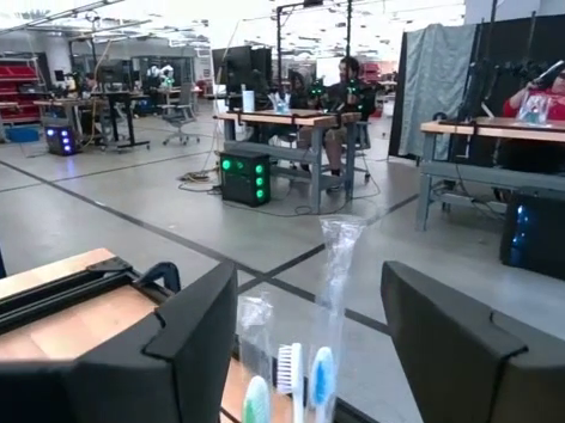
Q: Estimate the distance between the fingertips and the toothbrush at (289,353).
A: It measures 163 millimeters.
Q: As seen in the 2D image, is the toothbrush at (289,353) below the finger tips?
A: Yes.
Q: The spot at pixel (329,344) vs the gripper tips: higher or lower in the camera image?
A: In the camera image, the spot at pixel (329,344) appears lower than the gripper tips.
